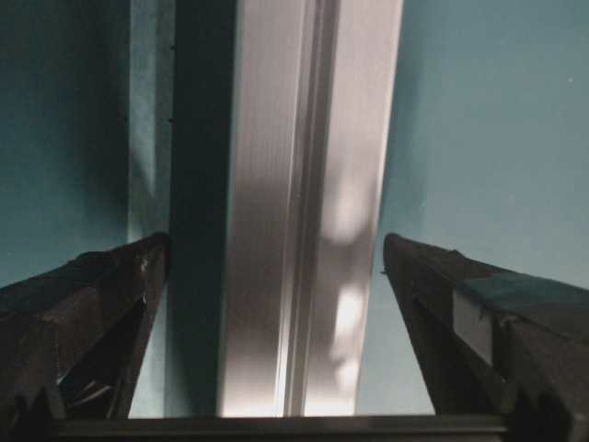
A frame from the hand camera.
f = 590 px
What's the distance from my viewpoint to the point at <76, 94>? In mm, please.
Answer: 166 mm
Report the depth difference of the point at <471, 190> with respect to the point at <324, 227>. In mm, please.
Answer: 42 mm
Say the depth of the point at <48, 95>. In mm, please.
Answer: 165 mm
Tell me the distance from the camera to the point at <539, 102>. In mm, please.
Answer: 178 mm
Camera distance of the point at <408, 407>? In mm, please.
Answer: 201 mm
